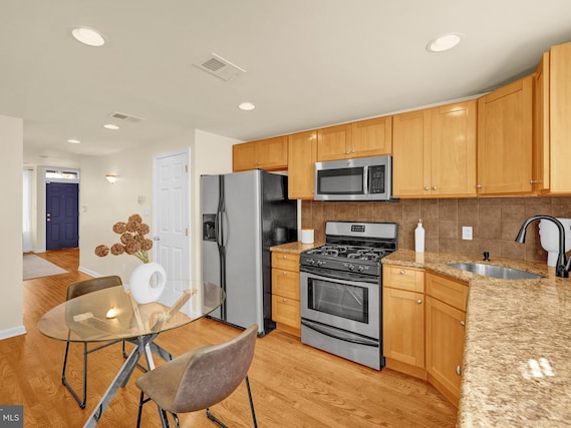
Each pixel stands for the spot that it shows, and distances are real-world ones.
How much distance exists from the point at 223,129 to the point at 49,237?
709 centimetres

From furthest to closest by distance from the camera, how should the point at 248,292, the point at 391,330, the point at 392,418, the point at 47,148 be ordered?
1. the point at 47,148
2. the point at 248,292
3. the point at 391,330
4. the point at 392,418

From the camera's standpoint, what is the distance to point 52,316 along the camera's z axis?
1.66 meters

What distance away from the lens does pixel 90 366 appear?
2.35 m

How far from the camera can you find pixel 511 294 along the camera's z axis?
139 cm

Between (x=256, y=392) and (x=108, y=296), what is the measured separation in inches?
51.0

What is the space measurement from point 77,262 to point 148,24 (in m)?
6.63

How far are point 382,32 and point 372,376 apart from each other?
244cm

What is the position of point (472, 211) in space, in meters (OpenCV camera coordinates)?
(1.67, -0.02, 2.58)

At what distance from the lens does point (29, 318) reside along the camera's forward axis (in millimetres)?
3314

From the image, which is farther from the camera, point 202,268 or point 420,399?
point 202,268

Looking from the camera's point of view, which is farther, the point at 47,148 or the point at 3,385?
the point at 47,148

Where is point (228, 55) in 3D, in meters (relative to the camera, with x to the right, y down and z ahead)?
(-0.37, -1.01, 1.76)

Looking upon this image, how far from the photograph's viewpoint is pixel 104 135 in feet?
12.0

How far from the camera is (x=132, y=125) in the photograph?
10.6ft

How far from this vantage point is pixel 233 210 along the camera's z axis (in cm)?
313

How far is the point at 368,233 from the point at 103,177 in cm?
468

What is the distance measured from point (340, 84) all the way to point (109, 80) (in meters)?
1.77

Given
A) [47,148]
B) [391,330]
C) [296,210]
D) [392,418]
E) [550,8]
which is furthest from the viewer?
[47,148]

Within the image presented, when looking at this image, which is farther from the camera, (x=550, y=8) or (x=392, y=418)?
(x=392, y=418)

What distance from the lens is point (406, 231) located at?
2881mm

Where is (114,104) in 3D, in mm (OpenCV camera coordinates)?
(-1607, -1028, 2569)

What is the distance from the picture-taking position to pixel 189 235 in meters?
3.45
